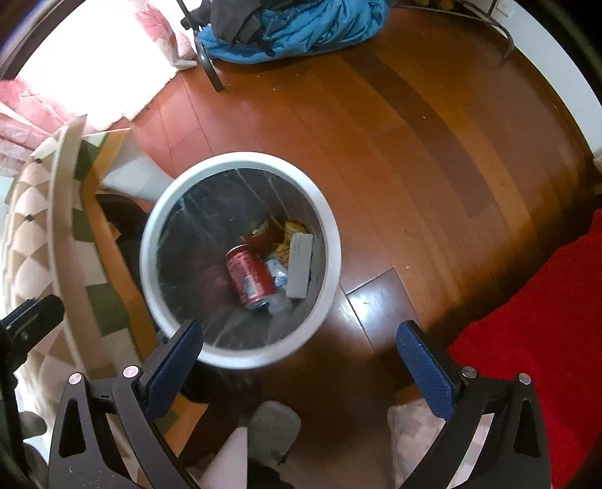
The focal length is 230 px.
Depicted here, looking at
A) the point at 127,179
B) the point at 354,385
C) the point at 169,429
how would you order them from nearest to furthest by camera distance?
1. the point at 169,429
2. the point at 127,179
3. the point at 354,385

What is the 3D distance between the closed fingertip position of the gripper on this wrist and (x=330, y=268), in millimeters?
99

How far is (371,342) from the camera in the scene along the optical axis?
1.519 feet

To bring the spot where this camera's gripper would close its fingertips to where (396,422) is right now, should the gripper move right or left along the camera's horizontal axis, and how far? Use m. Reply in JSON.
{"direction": "right", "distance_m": 0.140}

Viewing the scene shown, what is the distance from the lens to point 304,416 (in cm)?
47.0

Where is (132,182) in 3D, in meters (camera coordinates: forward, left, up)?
(0.391, 0.360, 0.157)

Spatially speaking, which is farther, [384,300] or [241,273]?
[384,300]

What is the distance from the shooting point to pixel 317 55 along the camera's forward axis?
0.53 m

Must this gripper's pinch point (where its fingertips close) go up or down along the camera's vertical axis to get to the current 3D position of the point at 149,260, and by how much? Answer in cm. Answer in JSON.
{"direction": "up", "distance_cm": 3.0}

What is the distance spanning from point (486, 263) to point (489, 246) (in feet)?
0.15

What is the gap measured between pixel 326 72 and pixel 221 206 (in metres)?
0.53

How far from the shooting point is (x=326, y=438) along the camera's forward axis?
458mm

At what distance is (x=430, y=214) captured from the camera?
1.512 feet

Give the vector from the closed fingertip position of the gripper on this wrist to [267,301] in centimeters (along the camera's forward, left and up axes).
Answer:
(25.9, 5.4, -4.2)

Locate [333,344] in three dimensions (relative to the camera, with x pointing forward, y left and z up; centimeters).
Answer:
(47.4, -7.4, -19.2)

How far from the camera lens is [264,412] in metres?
0.43

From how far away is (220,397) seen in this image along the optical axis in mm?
484

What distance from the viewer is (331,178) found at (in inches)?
19.61

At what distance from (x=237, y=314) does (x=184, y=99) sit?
28.56 inches

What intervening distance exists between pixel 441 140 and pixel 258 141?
475 millimetres

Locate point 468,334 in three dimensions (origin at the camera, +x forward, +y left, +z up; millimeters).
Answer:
(336, -324, -150)

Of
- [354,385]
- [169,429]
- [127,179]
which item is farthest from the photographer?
[354,385]

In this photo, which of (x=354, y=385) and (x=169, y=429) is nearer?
(x=169, y=429)

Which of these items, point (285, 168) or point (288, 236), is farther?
point (288, 236)

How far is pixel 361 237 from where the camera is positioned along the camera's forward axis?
1.578 ft

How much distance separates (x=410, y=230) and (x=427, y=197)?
94 millimetres

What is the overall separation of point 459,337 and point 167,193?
0.54 m
